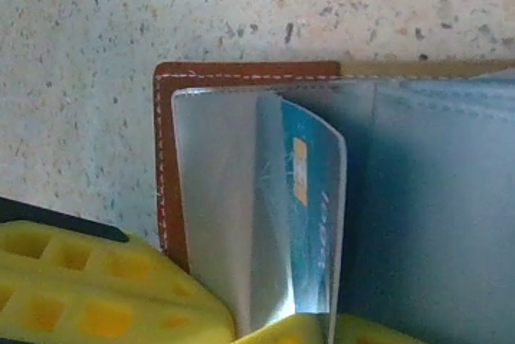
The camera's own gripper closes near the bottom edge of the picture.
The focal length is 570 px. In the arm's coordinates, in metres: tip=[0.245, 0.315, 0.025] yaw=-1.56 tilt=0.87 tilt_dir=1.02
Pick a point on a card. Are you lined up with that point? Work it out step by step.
Card: pixel (307, 200)
Going straight down, the gripper lands at: (376, 323)
Gap right in the picture ≈ -0.011 m
Gap up in the picture ≈ 0.022 m
Picture right, in the arm's axes = (cos(yaw), sin(yaw)) = (cos(-1.56), sin(-1.56)) = (0.011, -1.000)
Picture up, in the arm's axes = (-sin(yaw), cos(yaw)) = (1.000, 0.011)
Move = gap right · picture right + gap up · picture up = -0.011 · (0.011, -1.000) + 0.022 · (1.000, 0.011) = (0.022, 0.011) m
New position = tip + move = (0.245, 0.315) + (0.022, 0.011) = (0.267, 0.326) m
Length of the move = √(0.022² + 0.011²) = 0.025 m
Lined up (within 0.02 m)? 0.025 ≥ 0.02, so no
